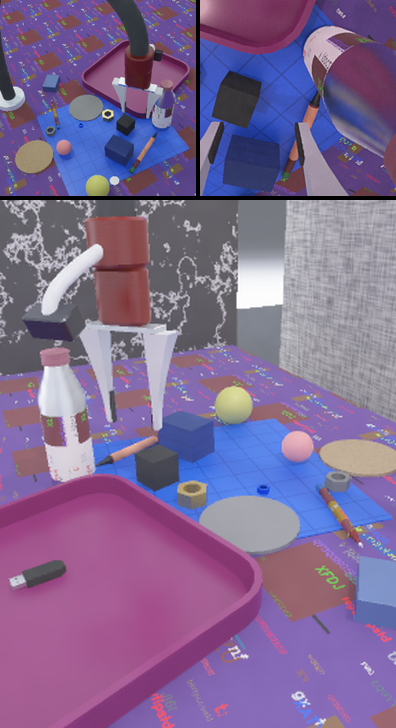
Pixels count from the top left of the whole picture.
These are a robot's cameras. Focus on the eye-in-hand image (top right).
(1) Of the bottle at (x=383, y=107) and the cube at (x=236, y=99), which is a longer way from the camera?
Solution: The cube.
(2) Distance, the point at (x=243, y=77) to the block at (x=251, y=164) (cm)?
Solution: 9.4 cm.
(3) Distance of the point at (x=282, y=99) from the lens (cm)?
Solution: 21.6 cm.
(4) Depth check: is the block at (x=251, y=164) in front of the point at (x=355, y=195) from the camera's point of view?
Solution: Yes.
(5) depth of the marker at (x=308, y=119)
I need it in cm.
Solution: 21.7 cm.
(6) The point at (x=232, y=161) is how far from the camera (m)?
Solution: 0.192 m.
